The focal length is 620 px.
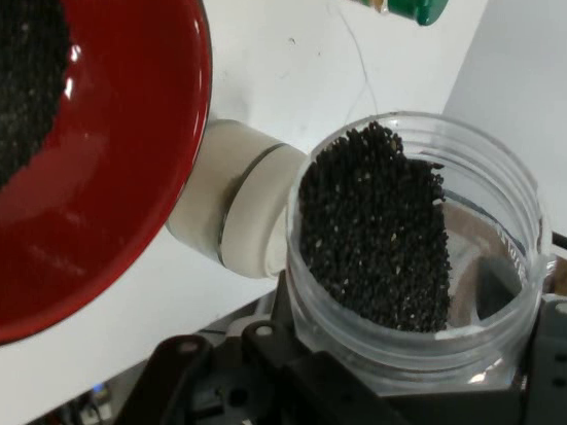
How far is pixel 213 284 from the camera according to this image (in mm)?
477

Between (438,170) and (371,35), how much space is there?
0.374m

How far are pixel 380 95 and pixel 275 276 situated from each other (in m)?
0.308

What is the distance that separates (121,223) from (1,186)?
49mm

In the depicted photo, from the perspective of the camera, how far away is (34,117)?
25.5 centimetres

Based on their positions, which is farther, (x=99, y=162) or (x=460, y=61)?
(x=460, y=61)

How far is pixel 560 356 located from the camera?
120mm

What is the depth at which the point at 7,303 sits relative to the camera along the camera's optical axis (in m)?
0.231

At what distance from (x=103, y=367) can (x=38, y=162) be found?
17.8cm

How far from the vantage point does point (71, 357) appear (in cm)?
36.6

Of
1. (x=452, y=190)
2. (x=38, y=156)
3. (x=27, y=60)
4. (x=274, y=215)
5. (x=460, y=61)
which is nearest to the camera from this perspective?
(x=452, y=190)

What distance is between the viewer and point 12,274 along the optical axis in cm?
24.0

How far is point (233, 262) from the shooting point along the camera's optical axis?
0.352m

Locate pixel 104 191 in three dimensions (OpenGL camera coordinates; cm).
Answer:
(-7.9, 0.9, -27.6)

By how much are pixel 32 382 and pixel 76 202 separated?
0.430 ft

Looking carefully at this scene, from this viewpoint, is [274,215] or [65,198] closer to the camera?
[65,198]

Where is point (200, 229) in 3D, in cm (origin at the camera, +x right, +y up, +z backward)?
(-4.7, -1.0, -35.2)

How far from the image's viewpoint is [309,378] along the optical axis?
0.112 meters

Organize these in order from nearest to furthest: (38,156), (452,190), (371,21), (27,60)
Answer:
1. (452,190)
2. (27,60)
3. (38,156)
4. (371,21)

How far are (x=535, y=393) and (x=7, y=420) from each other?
31.3cm

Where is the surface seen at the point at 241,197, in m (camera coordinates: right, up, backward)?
(-0.023, 0.008, -0.335)

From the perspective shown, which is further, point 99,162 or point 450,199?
point 99,162

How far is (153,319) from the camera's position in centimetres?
42.5
